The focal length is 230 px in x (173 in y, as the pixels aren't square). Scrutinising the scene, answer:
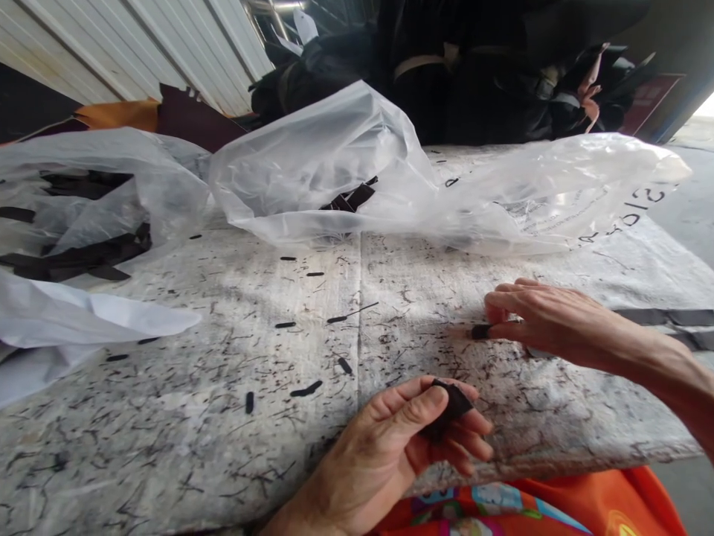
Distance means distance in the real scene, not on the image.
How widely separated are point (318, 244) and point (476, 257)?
0.673 ft

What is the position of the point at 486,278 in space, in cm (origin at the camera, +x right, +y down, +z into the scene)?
(15.6, 1.7, 25.5)

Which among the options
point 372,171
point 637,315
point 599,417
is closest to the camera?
point 599,417

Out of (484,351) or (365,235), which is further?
(365,235)

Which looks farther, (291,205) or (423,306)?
(291,205)

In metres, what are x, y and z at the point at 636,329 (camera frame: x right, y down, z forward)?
(0.182, 0.055, 0.117)

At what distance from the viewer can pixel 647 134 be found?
3.933 ft

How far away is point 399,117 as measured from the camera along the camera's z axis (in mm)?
180

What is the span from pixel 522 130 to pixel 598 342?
593 mm

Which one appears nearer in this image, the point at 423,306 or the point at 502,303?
the point at 502,303

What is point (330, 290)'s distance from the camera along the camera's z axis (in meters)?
0.28

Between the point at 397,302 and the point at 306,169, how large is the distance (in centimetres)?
22.2

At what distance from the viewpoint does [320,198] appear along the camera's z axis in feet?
1.06

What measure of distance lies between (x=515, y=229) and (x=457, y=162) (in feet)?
1.00

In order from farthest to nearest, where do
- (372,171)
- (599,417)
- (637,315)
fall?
(372,171) > (637,315) > (599,417)

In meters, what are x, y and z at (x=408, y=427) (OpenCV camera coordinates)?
(0.034, 0.138, 0.150)

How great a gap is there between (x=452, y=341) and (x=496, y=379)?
0.06 m

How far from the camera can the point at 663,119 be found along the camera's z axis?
1.15 meters

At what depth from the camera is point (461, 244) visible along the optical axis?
0.27m

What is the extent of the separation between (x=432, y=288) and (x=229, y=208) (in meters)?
0.24

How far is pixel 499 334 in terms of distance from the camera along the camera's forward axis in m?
0.20

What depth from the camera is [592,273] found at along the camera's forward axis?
0.760 ft

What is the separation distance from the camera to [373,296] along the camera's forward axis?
0.27m
